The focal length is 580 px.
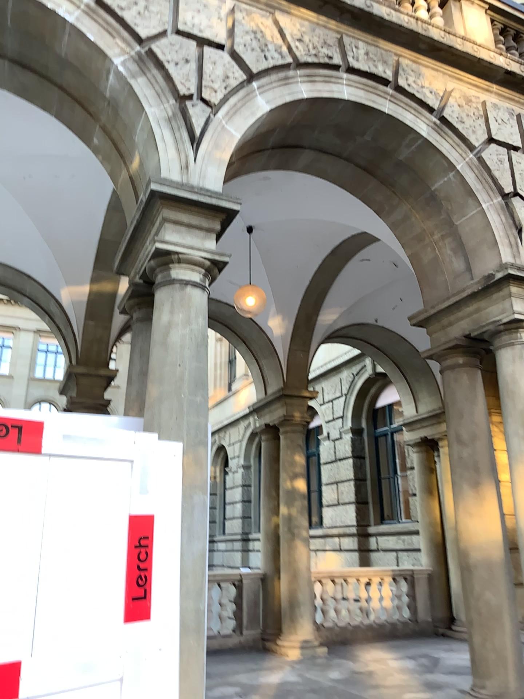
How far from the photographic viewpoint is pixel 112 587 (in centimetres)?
277

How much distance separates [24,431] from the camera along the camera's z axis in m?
2.64

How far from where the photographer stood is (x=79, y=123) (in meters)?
4.69

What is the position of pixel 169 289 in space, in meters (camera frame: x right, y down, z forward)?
(-0.60, -0.34, 3.79)

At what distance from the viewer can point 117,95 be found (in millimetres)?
4105

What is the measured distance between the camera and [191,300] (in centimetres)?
365

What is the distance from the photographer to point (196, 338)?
358cm

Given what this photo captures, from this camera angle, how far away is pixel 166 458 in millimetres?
3092

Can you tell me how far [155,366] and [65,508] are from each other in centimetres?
109

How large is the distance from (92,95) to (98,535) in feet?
10.6

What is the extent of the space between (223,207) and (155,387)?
4.17 feet

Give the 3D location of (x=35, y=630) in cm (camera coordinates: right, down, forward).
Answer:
(-96, 123, 247)

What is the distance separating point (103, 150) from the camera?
4742 millimetres

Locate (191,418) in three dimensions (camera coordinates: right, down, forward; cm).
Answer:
(-40, 44, 337)

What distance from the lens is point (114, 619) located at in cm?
274
